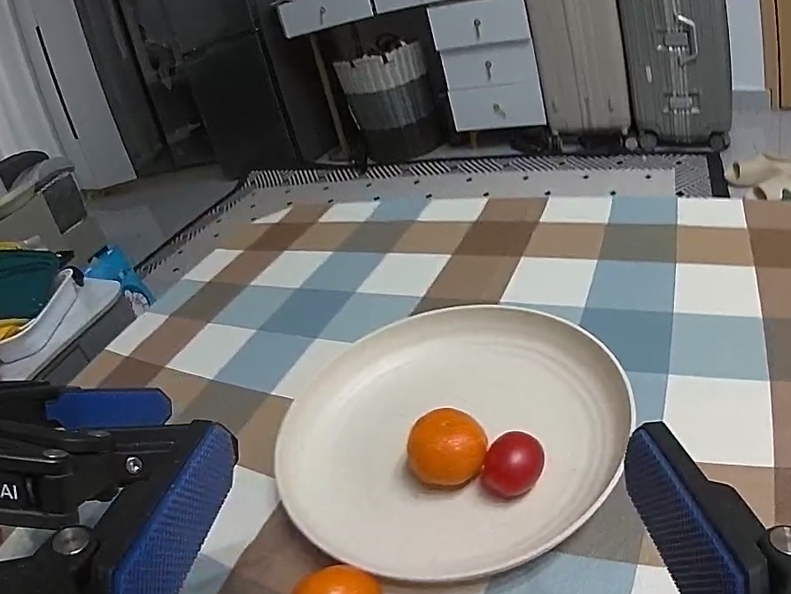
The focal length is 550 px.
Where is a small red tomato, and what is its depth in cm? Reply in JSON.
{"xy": [515, 461], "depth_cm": 25.2}
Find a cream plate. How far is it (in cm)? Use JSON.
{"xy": [519, 369], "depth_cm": 33.7}
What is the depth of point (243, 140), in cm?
255.9
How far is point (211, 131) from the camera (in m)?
2.62
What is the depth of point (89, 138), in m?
3.17
